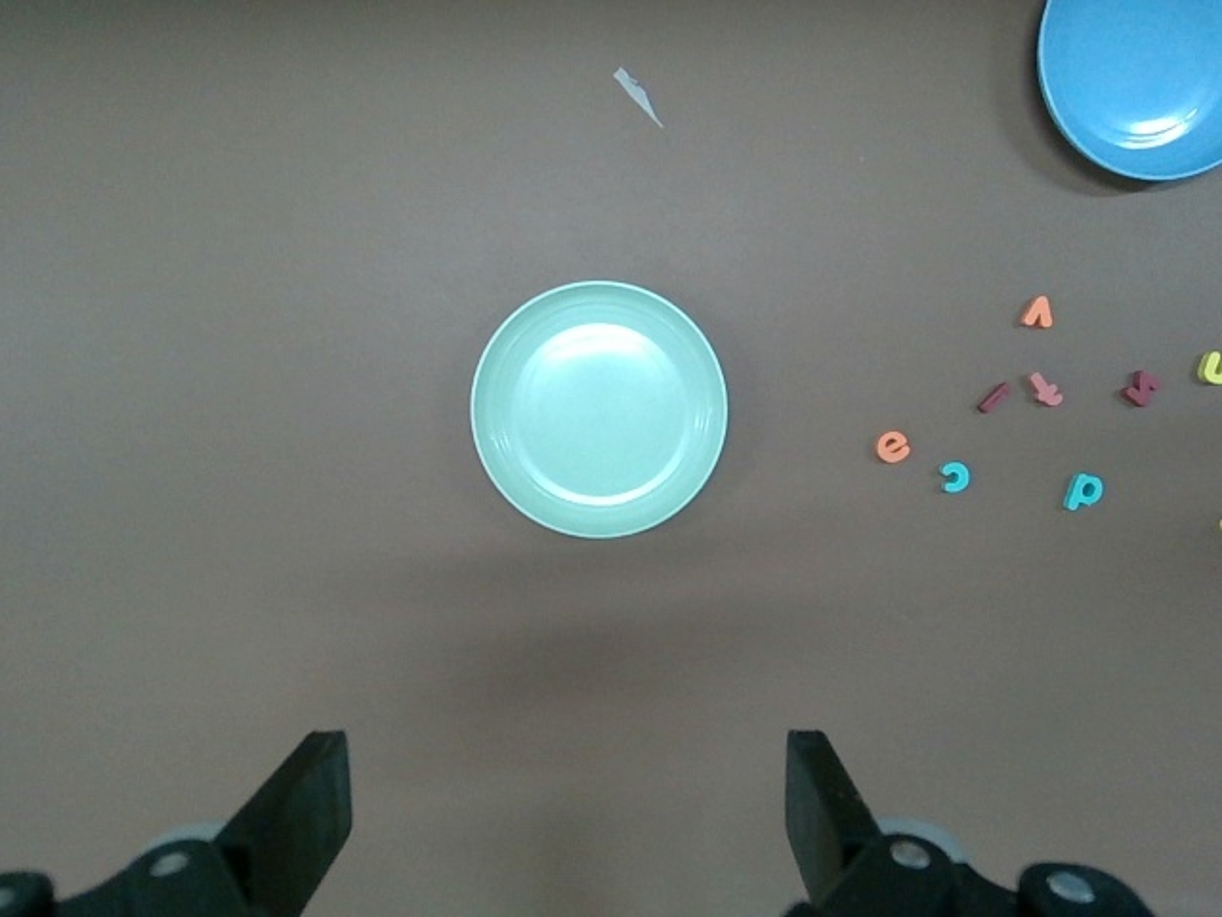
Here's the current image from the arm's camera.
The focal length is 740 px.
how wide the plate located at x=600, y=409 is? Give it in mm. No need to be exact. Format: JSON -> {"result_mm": 196}
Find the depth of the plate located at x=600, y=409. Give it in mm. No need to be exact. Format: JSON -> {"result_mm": 589}
